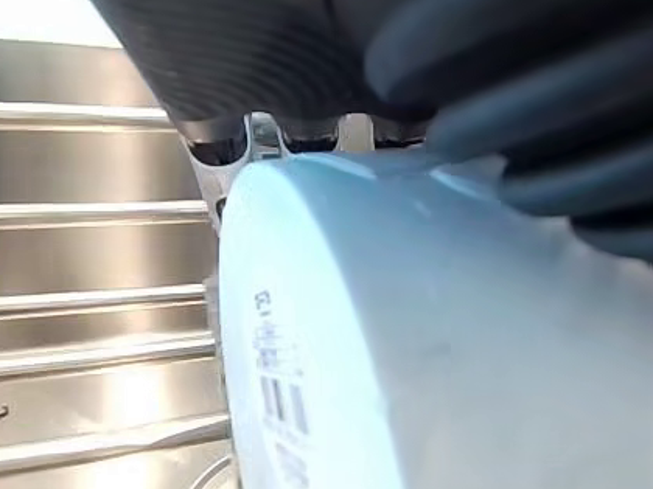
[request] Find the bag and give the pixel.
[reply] No bag in view.
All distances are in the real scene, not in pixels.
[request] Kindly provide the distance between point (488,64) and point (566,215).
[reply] 2.4cm.
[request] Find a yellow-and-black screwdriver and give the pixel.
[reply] Yellow-and-black screwdriver not found.
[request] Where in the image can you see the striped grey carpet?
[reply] No striped grey carpet visible.
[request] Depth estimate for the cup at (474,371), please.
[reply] 5.9cm.
